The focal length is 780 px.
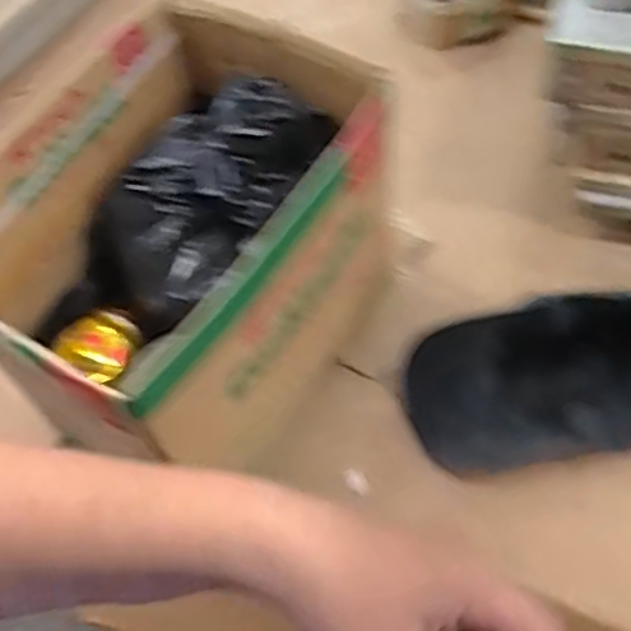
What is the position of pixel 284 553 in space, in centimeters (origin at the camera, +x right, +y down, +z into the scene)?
(-1.2, 9.2, 30.9)

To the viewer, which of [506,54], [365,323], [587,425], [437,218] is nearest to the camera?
[587,425]

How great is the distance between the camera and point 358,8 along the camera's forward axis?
1165 millimetres

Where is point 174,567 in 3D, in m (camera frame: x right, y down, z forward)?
(-0.057, 0.101, 0.318)

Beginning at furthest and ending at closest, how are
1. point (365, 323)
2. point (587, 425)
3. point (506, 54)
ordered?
point (506, 54) → point (365, 323) → point (587, 425)

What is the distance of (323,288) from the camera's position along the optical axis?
2.083ft

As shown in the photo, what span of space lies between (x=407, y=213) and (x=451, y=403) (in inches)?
9.44

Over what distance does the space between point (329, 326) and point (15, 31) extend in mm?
717

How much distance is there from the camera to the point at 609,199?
82.7 centimetres

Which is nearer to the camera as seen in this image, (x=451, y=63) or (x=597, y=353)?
(x=597, y=353)

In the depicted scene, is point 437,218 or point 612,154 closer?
point 612,154

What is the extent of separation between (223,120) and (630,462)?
46.8 centimetres

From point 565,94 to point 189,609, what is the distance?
0.667 m

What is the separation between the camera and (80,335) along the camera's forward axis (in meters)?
0.715

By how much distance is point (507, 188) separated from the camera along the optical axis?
93.7 cm

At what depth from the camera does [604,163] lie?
0.812m

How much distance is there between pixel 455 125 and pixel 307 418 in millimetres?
479

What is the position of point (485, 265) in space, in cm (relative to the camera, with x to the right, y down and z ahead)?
(19.0, -5.6, 87.8)

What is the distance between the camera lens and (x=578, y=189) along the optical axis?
2.728ft

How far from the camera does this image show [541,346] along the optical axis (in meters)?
0.740

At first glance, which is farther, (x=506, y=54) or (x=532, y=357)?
(x=506, y=54)

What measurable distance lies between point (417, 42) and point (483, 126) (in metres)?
0.192

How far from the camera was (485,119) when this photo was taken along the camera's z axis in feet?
3.299
